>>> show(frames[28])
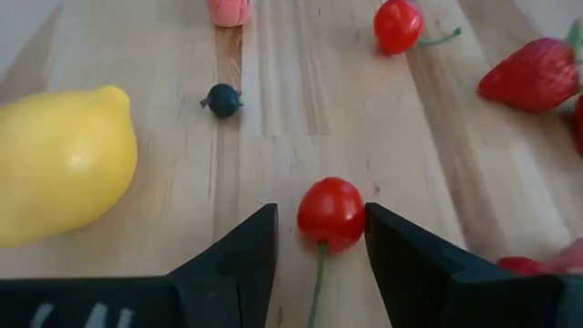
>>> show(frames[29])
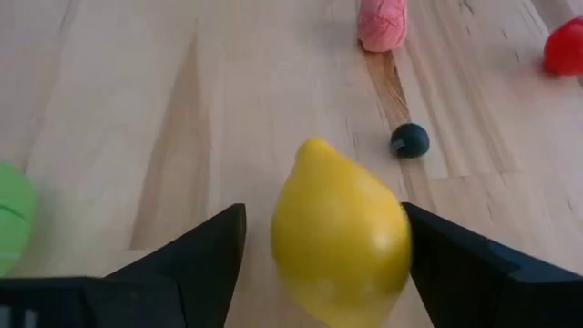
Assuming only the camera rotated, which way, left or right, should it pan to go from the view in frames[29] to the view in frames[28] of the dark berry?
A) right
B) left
A) right
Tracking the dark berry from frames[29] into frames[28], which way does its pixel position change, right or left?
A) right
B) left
B) left
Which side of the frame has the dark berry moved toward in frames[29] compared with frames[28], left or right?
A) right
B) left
A) right
